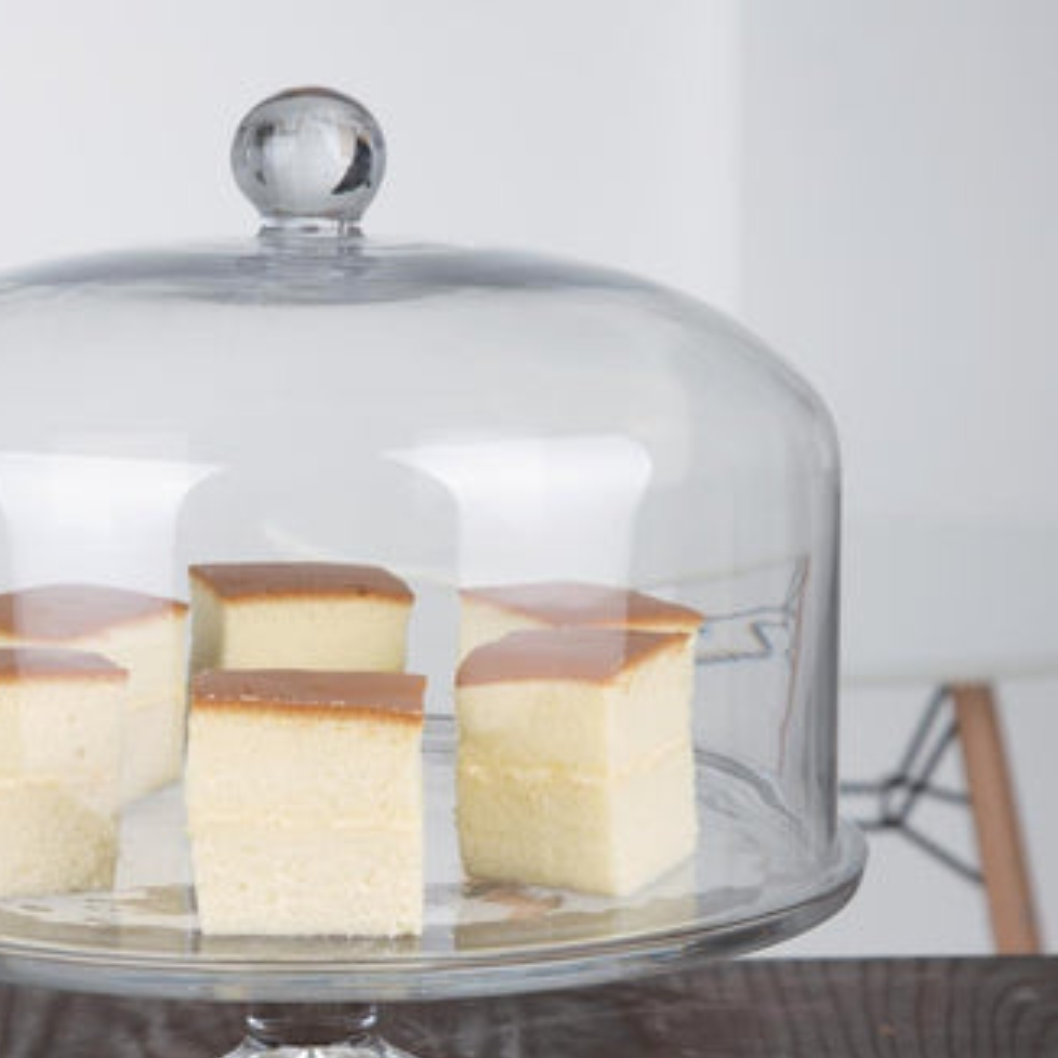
When the glass cake stand at column 309, row 472 and the wooden chair leg at column 997, row 822 are compared by camera distance, the farther is the wooden chair leg.
Relative to the camera, the square sponge cake slice at column 306, row 803 sits at a depth of 93.6 cm.
Judging by eye, pixel column 225, row 910 is 92.4 cm from the camera.
The depth of the glass cake plate at column 193, row 965 is 88.4 cm.
Straight-line distance, the square sponge cake slice at column 306, row 803 to pixel column 384, row 903: 3.3 cm.
